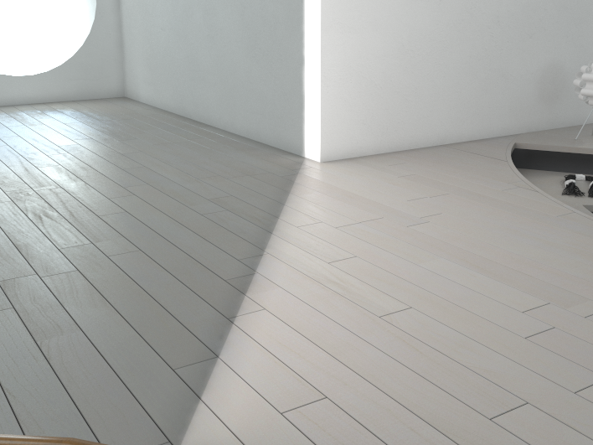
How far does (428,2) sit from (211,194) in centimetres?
189

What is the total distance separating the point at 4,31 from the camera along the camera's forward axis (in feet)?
32.8

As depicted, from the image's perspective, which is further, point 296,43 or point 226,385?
point 296,43

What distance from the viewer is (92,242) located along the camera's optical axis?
298 centimetres

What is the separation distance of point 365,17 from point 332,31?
0.25 meters

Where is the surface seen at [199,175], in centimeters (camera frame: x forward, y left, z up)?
(403, 52, 26)

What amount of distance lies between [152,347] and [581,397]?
3.73 ft

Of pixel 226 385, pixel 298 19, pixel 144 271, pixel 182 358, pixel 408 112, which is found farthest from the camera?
pixel 408 112

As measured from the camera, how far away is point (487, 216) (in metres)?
3.28

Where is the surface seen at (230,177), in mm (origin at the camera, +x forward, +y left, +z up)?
(3993, 352, 244)

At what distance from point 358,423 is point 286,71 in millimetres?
3083

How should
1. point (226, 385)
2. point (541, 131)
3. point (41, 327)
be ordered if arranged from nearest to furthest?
1. point (226, 385)
2. point (41, 327)
3. point (541, 131)

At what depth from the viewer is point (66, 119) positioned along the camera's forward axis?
581 centimetres

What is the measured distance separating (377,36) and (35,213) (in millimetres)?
2171

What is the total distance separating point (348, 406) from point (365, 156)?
2815 millimetres

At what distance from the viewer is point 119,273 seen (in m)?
2.65

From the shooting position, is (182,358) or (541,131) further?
(541,131)

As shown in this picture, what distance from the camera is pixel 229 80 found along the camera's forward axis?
16.9 ft

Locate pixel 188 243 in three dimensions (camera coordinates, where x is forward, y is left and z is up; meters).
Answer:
(2.96, 0.43, -0.08)

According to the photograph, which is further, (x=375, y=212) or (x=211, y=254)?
(x=375, y=212)

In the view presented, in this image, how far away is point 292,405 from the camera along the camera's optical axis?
1.82 metres

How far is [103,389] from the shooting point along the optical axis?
6.24 ft

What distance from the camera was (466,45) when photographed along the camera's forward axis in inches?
185
